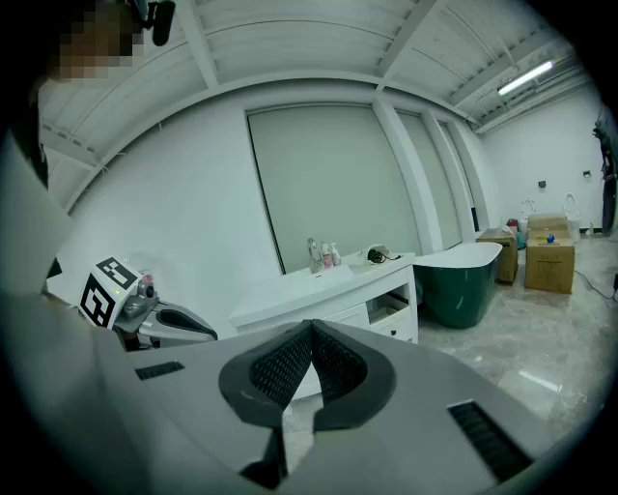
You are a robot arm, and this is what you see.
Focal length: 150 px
Q: Give the 3D distance separating pixel column 438, row 261 and pixel column 436, row 186.
A: Just about 1.39 metres.
Q: From where the camera stands, is pixel column 438, row 261 or pixel column 436, row 186 closer?
A: Pixel column 438, row 261 is closest.
Q: I'd like the distance from the camera to pixel column 323, row 194.
A: Roughly 1.31 metres.
Q: am i right that pixel column 266, row 210 is further from camera than pixel column 221, row 225
Return a boolean.
A: true
